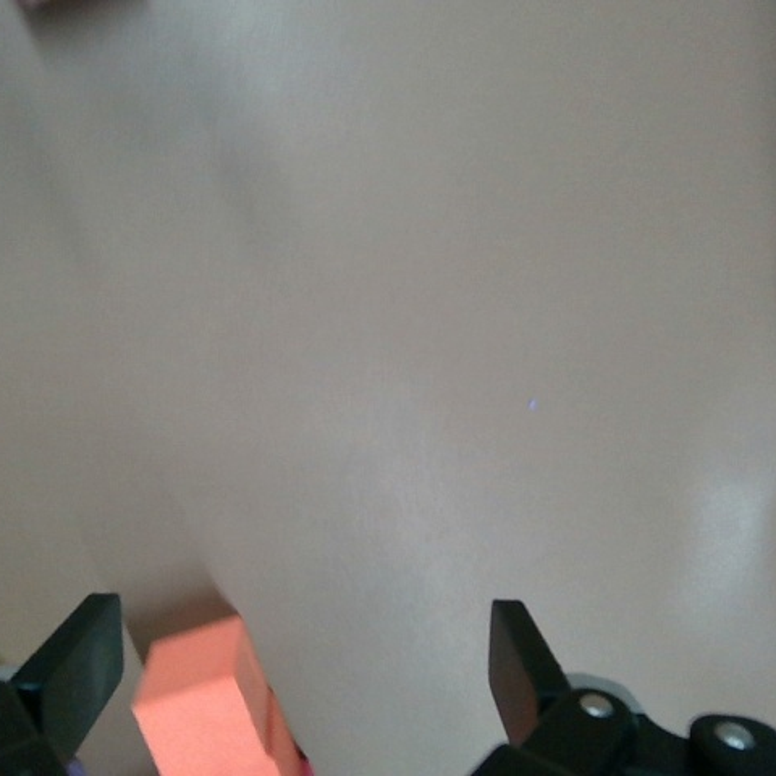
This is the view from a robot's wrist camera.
(1) Teleop check — nudging the hand 13 cm forward, would it still be short of the orange cube located at column 201, row 705? (Y/N)
Solution: Y
(2) sideways move needed to align with the orange cube located at column 201, row 705? I need it in centimetres.
Solution: 6.9 left
(3) In the gripper frame, how far must I translate up or down so I'm aligned with the orange cube located at column 201, row 705? I need it in centimetres.
Solution: 12.2 down
